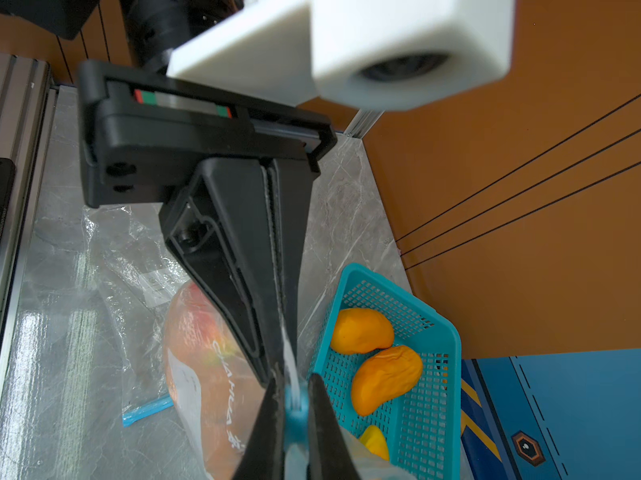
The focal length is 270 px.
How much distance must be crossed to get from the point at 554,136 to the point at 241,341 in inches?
21.77

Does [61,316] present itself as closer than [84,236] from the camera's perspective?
Yes

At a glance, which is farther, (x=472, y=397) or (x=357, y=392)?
(x=472, y=397)

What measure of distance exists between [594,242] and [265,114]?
0.515 meters

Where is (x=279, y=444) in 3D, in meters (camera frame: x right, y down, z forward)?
(-0.010, 0.047, 0.066)

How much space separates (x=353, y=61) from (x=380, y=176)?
0.758 meters

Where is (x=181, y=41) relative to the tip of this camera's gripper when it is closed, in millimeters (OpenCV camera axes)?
(-47, -122, 5)

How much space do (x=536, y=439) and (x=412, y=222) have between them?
16.66 inches

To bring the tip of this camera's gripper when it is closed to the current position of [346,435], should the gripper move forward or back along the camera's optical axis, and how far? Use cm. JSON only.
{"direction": "forward", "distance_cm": 2.5}

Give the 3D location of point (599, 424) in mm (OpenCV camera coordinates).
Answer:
(391, 243, 425)

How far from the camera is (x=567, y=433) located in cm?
45.7

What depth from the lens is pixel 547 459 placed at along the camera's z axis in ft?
1.568

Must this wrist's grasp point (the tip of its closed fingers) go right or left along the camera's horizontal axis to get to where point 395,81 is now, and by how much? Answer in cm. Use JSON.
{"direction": "right", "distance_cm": 2.4}

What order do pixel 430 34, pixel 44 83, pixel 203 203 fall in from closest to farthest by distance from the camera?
pixel 430 34 < pixel 203 203 < pixel 44 83

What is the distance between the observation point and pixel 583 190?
0.426 meters

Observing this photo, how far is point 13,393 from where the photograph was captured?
29.4cm

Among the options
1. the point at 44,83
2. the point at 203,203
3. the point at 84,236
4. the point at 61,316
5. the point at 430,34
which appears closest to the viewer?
the point at 430,34

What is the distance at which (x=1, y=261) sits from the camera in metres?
0.328

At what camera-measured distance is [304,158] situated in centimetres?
10.9

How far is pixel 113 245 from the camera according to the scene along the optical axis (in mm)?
398

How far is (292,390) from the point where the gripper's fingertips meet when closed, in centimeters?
1.1

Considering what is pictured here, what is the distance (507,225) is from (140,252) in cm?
63.2

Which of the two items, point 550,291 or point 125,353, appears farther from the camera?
point 550,291

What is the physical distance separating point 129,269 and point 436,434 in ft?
1.795

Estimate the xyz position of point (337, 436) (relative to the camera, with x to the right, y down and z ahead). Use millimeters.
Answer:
(4, 45, 68)

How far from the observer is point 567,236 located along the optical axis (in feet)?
1.455

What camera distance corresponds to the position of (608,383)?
0.415 m
